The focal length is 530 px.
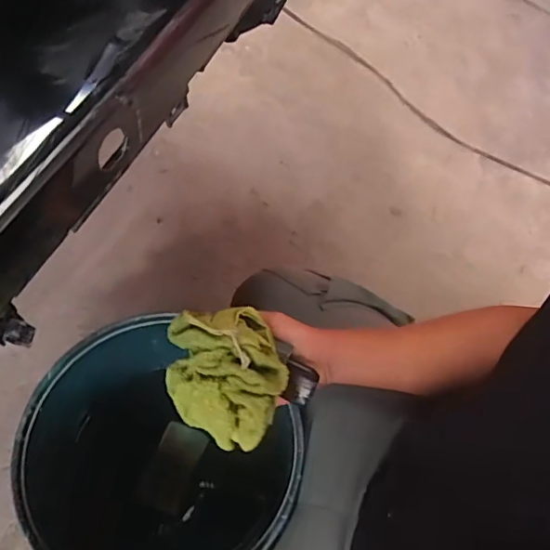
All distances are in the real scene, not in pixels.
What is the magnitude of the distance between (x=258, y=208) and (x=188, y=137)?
0.788ft

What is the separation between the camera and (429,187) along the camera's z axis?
4.002ft

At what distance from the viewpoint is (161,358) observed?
71.6 centimetres

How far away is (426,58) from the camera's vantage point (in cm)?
139.7

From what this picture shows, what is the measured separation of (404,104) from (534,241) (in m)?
0.47

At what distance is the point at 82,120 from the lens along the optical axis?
12.46 inches

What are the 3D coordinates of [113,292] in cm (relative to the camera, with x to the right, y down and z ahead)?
(-30.9, 3.3, 101.2)

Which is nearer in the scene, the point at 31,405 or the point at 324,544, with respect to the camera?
the point at 324,544

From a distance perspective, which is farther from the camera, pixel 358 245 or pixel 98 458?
pixel 358 245

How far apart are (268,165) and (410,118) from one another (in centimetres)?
40.3

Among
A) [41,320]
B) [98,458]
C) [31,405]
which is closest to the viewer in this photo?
[31,405]

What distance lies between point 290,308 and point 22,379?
0.50 m

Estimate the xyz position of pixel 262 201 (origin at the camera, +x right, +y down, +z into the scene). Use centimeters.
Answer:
(-2.7, -15.8, 112.7)

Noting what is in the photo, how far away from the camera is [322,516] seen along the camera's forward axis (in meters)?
0.54

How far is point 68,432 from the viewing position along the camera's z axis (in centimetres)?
67.8

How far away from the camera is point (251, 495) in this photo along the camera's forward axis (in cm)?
72.1

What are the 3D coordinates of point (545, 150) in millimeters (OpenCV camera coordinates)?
(663, -306, 1293)

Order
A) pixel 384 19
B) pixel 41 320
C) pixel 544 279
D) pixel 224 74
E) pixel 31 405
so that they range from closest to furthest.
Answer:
pixel 31 405
pixel 41 320
pixel 544 279
pixel 224 74
pixel 384 19

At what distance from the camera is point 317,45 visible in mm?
1401

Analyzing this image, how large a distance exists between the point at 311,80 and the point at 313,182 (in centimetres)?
33.7

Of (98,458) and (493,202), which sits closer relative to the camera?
(98,458)

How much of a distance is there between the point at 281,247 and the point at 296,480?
0.61 metres

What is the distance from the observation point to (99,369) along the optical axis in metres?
0.70
